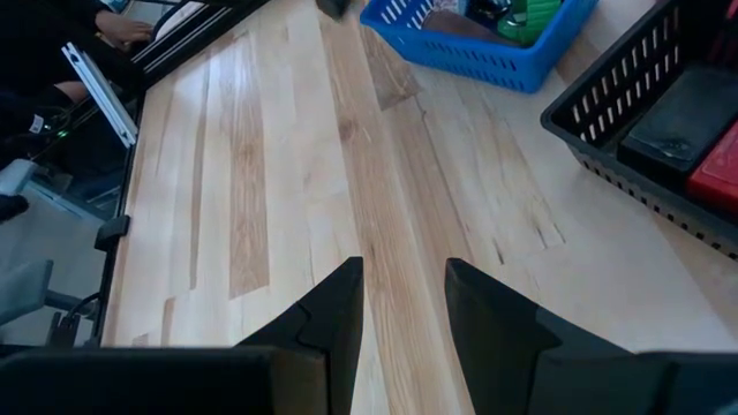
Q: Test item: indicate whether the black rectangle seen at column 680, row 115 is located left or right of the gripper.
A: right
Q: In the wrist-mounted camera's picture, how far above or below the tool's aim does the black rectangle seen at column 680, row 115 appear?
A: up 3.3 centimeters
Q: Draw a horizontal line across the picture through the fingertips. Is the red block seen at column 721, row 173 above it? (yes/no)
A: yes
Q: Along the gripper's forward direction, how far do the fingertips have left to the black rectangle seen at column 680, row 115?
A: 10.9 centimeters
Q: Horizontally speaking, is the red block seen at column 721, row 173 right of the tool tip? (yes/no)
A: yes
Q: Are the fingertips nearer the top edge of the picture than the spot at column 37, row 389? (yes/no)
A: yes
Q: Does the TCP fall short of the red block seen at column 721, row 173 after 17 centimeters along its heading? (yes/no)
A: no
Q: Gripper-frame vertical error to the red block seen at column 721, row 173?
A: up 0.9 centimeters
